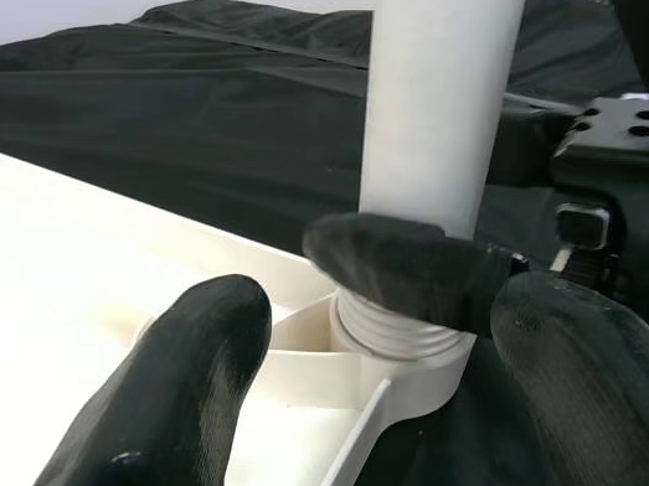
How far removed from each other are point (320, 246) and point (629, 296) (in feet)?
0.261

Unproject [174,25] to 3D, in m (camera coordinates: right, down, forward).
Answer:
(-0.149, -0.216, 0.508)

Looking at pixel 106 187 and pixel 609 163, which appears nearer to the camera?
pixel 609 163

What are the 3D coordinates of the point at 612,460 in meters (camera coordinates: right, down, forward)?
(0.036, 0.027, 0.061)

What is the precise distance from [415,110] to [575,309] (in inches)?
2.75

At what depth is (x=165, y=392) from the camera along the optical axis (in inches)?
2.41

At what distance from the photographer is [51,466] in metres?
0.059

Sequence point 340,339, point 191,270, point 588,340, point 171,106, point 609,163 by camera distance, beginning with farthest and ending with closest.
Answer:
point 171,106 > point 191,270 > point 340,339 > point 609,163 > point 588,340

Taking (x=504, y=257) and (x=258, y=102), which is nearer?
(x=504, y=257)

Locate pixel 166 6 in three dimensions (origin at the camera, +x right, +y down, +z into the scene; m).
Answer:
(-0.170, -0.255, 0.552)

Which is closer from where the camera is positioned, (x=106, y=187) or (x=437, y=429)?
(x=437, y=429)

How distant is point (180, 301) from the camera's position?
9.0 cm

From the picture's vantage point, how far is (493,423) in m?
0.179

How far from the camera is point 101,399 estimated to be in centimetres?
6.3

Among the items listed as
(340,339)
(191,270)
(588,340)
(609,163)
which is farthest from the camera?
(191,270)

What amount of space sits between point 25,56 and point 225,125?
0.670 feet

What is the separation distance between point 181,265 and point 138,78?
238 millimetres

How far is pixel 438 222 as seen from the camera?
14.0 centimetres

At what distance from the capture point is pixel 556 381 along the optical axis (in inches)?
2.92

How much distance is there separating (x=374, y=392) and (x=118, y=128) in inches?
10.36

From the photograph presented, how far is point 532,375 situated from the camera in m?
0.083

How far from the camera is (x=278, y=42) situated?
477mm

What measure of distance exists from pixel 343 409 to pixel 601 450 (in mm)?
123
